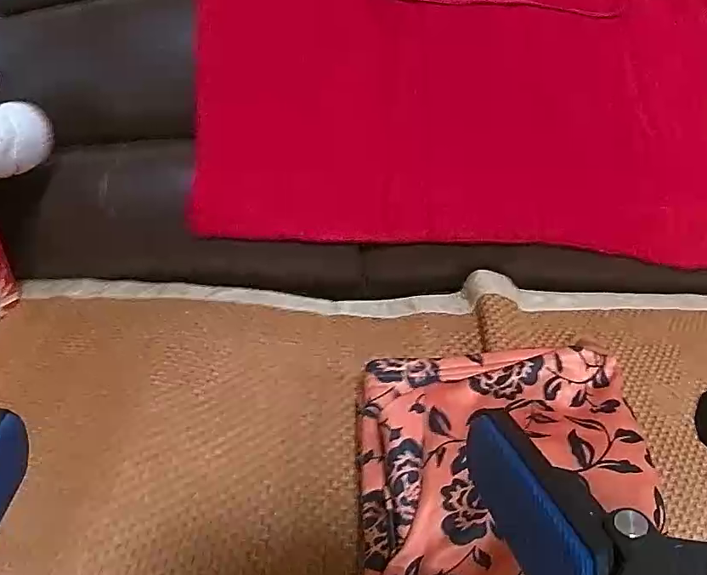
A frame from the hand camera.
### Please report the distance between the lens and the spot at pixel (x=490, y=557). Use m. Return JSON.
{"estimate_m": 0.304}

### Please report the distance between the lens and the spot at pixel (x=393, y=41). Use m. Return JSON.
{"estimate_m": 0.623}

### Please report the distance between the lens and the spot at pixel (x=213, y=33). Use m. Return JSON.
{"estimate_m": 0.615}

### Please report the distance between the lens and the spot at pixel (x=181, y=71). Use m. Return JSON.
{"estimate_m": 0.631}

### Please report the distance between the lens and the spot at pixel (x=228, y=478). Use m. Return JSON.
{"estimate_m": 0.403}

